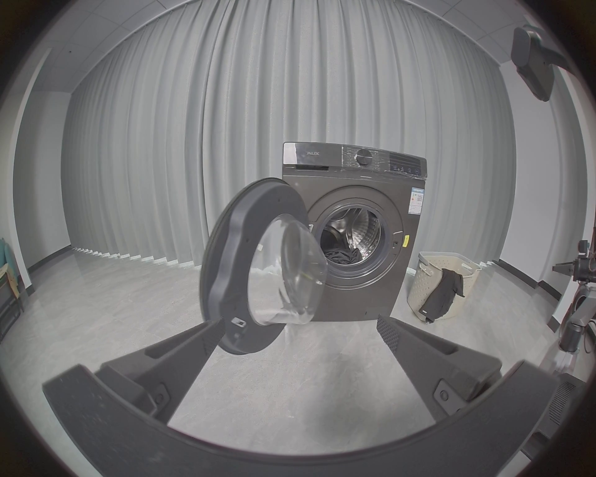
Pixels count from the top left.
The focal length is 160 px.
(1) I need to know which is nearer the camera, pixel x=214, y=158 or pixel x=226, y=225.
Solution: pixel x=226, y=225
(2) How far back from the lens is pixel x=398, y=194 in meters? Roughly is fine. Just the number.
Solution: 0.57
(3) Range to pixel x=155, y=175 in meters? Roughly is fine. Just the number.
Solution: 1.01
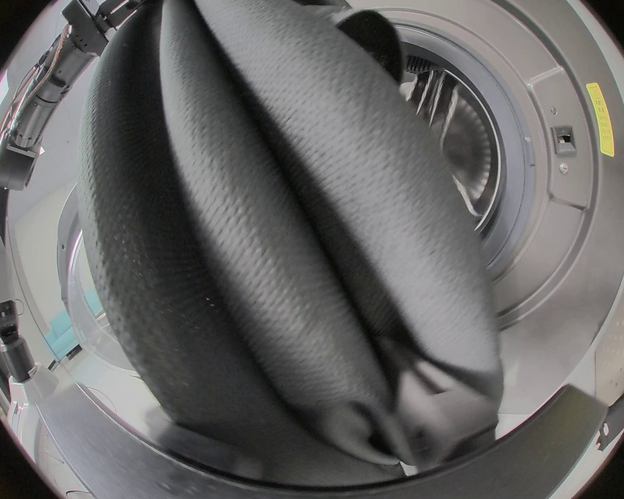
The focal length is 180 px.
(4) How far back from the lens is pixel x=427, y=102 in meters? Roughly is fine. Just the number.
Solution: 0.27
(5) Range to pixel x=447, y=107 in meters? Roughly is fine. Just the number.
Solution: 0.25
